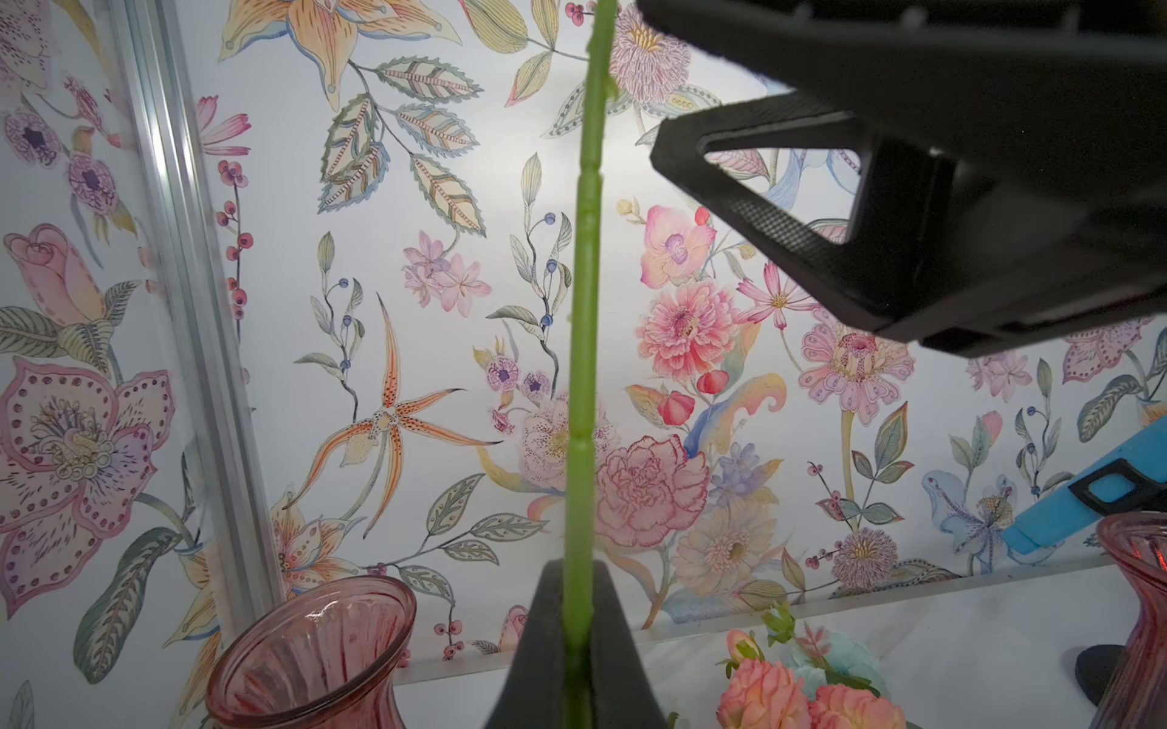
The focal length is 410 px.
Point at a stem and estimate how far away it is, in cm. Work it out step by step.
Location: (148, 499)
Edge pixels: (140, 493), (194, 538)
Apparent span = √((194 − 140)² + (538 − 493)²) = 70 px
Physical span ≈ 6.6 cm
Depth = focal length × physical span ÷ apparent span = 410 × 6.6 ÷ 70 = 38.7 cm
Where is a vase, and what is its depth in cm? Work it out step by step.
Location: (306, 672)
Edge pixels: (225, 652), (403, 652)
Apparent span = 403 − 225 = 178 px
Physical span ≈ 9.6 cm
Depth = focal length × physical span ÷ apparent span = 410 × 9.6 ÷ 178 = 22.1 cm
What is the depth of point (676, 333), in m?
0.478
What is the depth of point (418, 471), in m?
0.470
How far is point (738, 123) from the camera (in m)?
0.122
